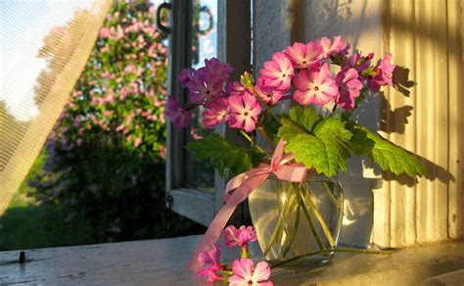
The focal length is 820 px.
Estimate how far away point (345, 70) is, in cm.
53.4
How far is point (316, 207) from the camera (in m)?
0.554
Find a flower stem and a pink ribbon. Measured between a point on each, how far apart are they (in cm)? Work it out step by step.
Flower stem: at (332, 251), depth ≈ 55.0 cm
Pink ribbon: at (245, 191), depth ≈ 54.1 cm
Offset in the image plane ≈ 7.2 cm
Depth offset = 55.0 - 54.1 = 0.9 cm
Straight-line distance = √(offset in the image plane² + depth offset²) = √(7.2² + 0.9²) = 7.3 cm
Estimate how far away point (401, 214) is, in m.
0.612
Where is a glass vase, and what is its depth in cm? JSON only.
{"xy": [298, 217], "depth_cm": 55.1}
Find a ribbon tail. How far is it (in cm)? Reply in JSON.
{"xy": [223, 218], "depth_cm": 54.1}
